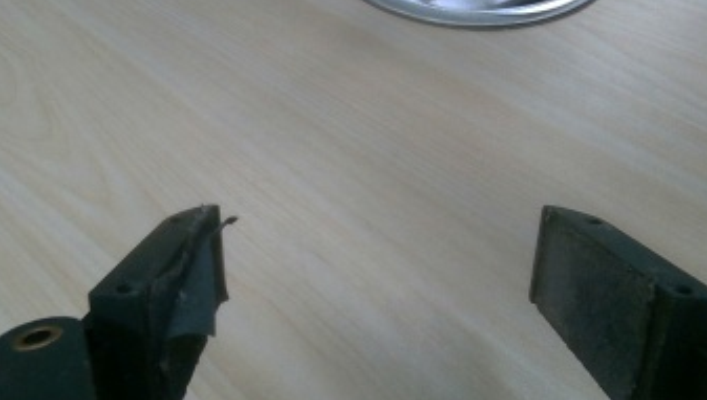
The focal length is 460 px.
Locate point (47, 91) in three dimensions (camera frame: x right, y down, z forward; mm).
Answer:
(-131, -47, 189)

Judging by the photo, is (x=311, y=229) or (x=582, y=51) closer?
(x=311, y=229)

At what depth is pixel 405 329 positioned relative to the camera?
0.433 feet

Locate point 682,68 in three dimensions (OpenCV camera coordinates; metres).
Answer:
(0.133, -0.053, 0.188)

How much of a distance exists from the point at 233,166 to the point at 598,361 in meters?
0.128

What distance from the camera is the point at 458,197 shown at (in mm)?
156

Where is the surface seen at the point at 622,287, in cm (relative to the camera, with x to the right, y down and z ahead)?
(4.3, 1.4, 7.4)

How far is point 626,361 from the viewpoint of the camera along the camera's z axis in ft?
0.239

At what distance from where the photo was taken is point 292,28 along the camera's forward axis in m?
0.207

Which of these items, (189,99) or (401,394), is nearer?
(401,394)

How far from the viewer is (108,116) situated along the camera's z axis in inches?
7.10

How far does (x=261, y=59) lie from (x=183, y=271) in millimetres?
143

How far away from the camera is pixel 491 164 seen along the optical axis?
0.163 m

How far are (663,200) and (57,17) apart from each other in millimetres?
271

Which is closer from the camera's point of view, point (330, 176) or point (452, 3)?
point (330, 176)

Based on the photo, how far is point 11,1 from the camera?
0.225m

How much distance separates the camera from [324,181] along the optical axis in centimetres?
16.1

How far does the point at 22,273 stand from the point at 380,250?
117mm

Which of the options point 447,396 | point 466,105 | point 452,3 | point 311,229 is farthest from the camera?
point 452,3

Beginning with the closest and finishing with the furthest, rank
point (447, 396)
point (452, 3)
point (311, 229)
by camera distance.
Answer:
1. point (447, 396)
2. point (311, 229)
3. point (452, 3)

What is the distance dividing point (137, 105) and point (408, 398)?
151mm

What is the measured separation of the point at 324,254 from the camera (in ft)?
0.477

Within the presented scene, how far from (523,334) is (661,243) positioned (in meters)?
0.056
